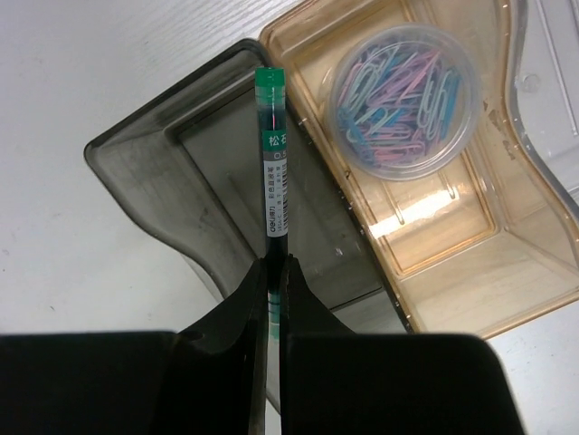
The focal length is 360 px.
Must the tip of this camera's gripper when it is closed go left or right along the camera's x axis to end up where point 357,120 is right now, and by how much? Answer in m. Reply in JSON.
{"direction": "right", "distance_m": 0.032}

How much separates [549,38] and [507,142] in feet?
0.213

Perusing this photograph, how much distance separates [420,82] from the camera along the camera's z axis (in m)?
0.139

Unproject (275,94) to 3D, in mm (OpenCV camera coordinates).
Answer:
(-5, -37, 105)

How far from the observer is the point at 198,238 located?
18.0 centimetres

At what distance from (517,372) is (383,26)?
24.9 cm

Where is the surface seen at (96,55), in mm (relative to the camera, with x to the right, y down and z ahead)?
(-101, -85, 183)

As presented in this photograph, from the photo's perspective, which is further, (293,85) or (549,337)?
(549,337)

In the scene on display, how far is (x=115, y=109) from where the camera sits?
0.192 metres

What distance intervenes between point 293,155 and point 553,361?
23.4 centimetres

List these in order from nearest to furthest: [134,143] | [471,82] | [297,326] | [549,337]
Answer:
[297,326]
[471,82]
[134,143]
[549,337]

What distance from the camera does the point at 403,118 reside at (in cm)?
14.5

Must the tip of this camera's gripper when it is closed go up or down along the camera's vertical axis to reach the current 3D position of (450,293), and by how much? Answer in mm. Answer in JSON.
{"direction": "down", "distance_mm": 24}

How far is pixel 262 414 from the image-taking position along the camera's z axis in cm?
8.5

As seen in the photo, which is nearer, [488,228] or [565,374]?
[488,228]

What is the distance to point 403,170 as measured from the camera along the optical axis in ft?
0.497

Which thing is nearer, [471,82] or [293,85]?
[471,82]

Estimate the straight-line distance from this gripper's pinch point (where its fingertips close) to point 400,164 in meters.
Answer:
0.067

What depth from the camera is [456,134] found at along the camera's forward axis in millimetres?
144

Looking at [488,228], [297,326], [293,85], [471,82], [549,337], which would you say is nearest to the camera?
[297,326]

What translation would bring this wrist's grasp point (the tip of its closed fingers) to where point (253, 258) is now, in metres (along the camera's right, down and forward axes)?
(-0.018, 0.005, 0.072)

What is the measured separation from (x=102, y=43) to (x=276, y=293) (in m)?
0.164

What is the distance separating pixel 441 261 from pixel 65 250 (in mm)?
234

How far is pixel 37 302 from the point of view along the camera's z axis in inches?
9.15

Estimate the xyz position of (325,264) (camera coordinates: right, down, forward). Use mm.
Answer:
(21, 27, 222)

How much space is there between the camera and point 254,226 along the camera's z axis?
213 millimetres

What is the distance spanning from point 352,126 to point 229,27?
3.48 inches
